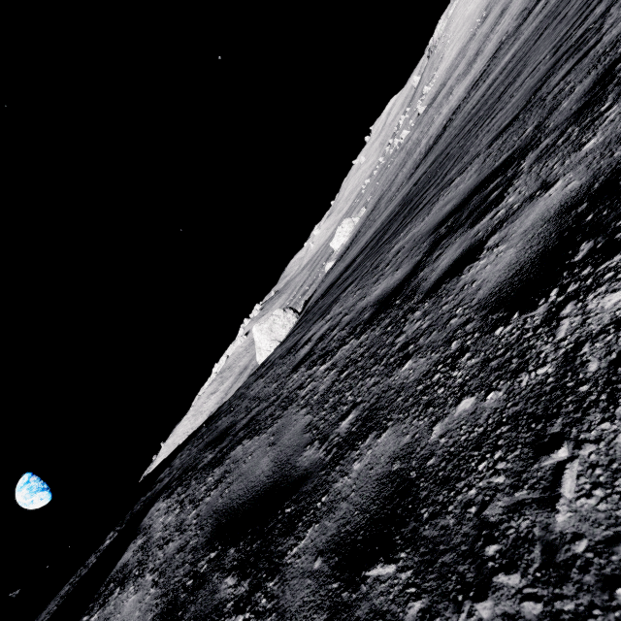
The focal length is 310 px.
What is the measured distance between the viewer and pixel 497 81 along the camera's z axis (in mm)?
14773

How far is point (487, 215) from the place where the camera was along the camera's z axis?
9.14ft

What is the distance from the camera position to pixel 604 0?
5.59 meters

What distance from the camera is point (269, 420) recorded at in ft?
13.2

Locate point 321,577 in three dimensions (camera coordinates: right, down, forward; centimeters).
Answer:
(4, 104, 120)

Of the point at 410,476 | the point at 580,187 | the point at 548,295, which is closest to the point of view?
the point at 410,476

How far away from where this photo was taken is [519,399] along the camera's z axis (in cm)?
109

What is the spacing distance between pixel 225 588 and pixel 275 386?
387 cm

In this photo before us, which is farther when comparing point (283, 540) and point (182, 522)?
point (182, 522)

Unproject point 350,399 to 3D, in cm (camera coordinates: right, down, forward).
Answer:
(32, 70, 245)

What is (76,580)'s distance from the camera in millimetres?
5328

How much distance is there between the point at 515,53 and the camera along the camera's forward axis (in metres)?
16.0

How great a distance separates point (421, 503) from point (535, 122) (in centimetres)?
463

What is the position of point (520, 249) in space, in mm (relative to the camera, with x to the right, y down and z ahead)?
(1239, -358, 1831)

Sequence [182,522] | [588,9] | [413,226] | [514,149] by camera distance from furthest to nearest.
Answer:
[588,9], [413,226], [514,149], [182,522]

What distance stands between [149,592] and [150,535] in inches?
63.5

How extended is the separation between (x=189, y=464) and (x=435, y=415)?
235 inches

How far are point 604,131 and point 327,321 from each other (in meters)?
4.50

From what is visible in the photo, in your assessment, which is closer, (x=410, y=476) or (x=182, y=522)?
(x=410, y=476)

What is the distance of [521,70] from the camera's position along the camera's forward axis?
934cm

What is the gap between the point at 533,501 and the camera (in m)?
0.80

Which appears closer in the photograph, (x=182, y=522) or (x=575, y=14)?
(x=182, y=522)

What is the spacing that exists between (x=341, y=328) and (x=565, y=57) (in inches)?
231
